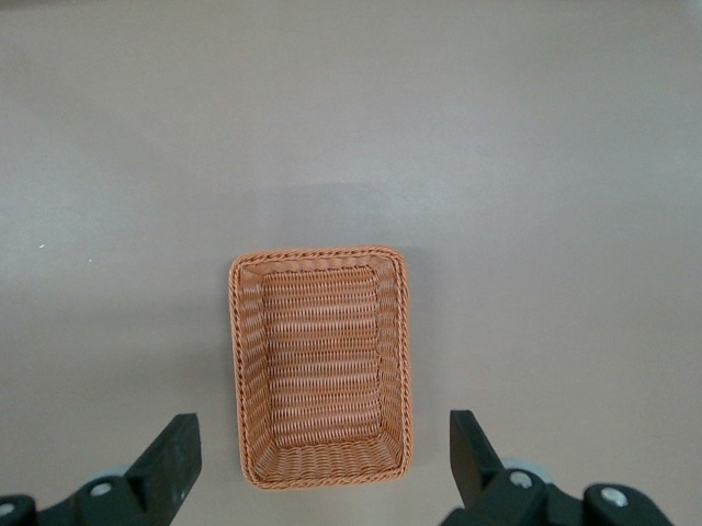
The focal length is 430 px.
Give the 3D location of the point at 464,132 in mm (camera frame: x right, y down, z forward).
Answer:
(166, -199, 634)

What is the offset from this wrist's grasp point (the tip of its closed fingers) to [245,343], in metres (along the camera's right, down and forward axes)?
(-0.142, 0.052, 0.435)

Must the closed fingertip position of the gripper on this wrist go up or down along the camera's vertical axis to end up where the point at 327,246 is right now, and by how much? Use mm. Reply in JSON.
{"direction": "up", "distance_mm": 88}

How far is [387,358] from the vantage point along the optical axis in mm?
632

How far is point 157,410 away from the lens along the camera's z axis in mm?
645

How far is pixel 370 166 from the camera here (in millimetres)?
632

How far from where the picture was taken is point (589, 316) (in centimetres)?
66.3

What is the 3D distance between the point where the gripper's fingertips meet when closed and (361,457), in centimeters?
53.0

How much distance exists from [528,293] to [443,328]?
0.142 m

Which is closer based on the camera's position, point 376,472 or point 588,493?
point 588,493

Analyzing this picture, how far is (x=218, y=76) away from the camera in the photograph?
613mm

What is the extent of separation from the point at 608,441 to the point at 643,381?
11.1 cm

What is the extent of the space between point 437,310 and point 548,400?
234mm

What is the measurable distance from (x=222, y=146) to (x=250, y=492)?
53.5 cm

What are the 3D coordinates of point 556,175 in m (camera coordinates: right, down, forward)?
(0.310, -0.136, 0.645)

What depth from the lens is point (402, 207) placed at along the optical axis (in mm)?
639

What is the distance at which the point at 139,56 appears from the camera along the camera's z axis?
0.607 meters

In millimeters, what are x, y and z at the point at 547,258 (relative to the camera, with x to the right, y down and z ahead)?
(300, -10, 654)

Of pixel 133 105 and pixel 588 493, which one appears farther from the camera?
pixel 133 105

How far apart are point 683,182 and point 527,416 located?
17.34 inches

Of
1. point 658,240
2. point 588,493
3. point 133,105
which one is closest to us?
point 588,493

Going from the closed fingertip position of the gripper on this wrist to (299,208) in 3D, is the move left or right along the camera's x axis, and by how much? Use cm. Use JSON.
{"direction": "left", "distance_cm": 6.9}

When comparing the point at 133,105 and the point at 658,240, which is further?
the point at 658,240

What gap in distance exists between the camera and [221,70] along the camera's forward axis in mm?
613

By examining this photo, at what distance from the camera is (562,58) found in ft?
2.071

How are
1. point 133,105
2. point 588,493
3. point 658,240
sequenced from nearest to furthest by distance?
point 588,493 → point 133,105 → point 658,240

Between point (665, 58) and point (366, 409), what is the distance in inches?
27.66
